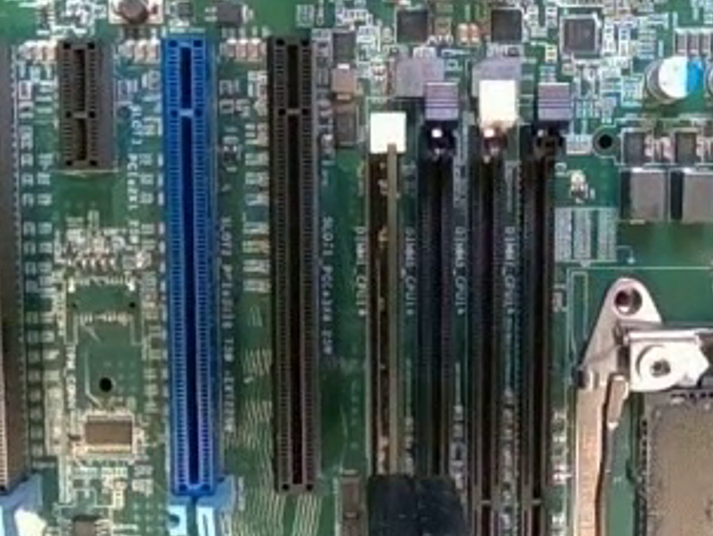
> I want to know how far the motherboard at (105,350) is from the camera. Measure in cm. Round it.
19cm
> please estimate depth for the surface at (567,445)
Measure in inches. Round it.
8in
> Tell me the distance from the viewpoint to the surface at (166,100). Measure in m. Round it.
0.18m
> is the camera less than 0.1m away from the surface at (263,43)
No
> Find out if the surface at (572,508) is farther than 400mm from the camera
No
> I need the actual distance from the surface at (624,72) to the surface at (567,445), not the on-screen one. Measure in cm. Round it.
8cm
